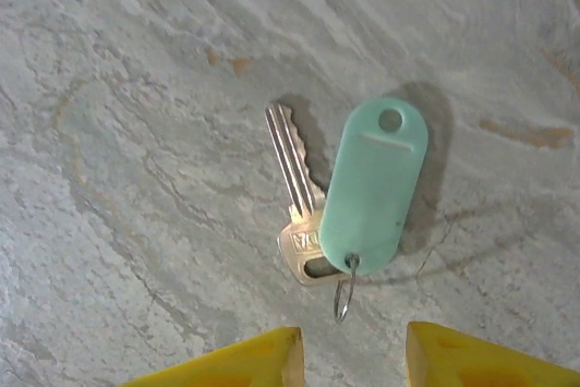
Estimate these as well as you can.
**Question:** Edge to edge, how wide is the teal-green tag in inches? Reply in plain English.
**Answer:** Probably around 0.9 in.

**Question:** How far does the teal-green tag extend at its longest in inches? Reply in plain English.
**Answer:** Around 1.9 in long.

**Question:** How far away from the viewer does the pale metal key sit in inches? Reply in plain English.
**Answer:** Its depth is about 4.8 in.

